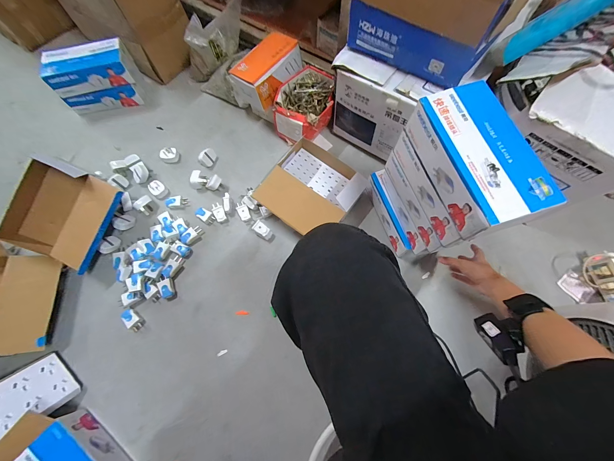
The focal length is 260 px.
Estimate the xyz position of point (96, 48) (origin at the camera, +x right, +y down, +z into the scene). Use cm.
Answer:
(-59.3, -51.0, 73.1)

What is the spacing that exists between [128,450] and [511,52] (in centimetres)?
108.1

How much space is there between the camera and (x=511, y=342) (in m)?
0.352

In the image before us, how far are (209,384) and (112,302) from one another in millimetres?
323

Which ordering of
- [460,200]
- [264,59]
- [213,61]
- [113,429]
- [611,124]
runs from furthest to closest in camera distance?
[213,61] → [264,59] → [113,429] → [611,124] → [460,200]

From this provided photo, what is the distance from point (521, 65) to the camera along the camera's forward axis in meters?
0.502

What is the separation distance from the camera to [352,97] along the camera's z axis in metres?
0.638

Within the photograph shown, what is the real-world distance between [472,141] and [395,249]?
1.181 ft

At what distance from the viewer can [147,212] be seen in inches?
28.27

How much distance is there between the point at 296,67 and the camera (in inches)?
28.56

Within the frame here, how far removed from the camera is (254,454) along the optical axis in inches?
20.58

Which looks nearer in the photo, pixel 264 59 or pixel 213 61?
pixel 264 59

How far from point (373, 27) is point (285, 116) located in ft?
0.899

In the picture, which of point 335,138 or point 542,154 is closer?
point 542,154

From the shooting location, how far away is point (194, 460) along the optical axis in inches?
20.44

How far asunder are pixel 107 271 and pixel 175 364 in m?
0.290

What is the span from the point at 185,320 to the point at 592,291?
97.3 cm

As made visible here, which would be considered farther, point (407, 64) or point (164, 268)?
point (164, 268)

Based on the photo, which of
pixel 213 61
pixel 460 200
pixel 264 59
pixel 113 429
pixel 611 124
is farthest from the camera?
pixel 213 61

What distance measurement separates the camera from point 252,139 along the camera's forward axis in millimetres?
811

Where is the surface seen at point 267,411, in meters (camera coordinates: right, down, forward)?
(-0.084, 0.383, 0.552)

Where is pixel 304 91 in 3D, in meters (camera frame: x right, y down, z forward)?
(-0.008, -0.373, 0.698)

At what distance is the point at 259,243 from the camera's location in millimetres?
694
